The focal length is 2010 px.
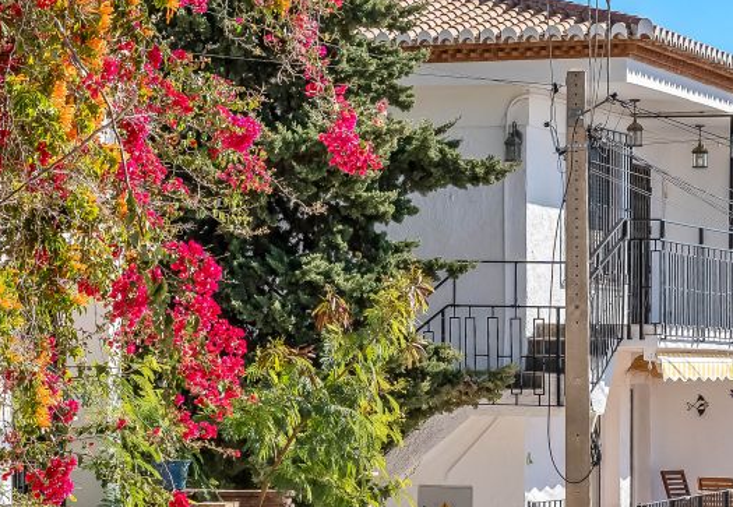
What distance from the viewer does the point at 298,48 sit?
1291cm

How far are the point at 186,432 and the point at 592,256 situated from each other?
1154 cm

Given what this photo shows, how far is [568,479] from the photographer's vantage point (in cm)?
1878

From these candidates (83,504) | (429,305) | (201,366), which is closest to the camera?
(201,366)

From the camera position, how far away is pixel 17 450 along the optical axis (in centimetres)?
1188

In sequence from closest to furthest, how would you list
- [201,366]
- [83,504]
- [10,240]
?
[10,240] < [201,366] < [83,504]

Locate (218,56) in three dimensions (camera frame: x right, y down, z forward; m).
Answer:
(-1.35, -1.79, 18.74)

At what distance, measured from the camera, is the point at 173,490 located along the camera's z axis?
14302 millimetres

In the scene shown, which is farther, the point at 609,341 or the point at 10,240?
the point at 609,341

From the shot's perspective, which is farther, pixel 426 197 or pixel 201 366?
pixel 426 197

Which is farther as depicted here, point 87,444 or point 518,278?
point 518,278

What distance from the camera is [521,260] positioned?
23.6 metres

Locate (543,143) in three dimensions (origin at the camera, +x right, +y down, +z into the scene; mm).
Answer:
(2144, -1332, 24388)

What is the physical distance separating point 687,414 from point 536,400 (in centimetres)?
1039

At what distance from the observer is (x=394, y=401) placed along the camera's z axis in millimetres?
18517

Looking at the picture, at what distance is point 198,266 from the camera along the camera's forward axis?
1227 centimetres

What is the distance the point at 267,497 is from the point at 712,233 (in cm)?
1453

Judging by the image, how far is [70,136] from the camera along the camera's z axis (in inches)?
411

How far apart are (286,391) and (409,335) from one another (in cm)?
206

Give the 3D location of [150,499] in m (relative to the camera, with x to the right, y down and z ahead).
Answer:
(-1.59, 1.80, 14.81)

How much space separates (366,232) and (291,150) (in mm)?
1375

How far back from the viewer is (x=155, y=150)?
12386 mm

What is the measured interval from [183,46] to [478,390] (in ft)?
14.7
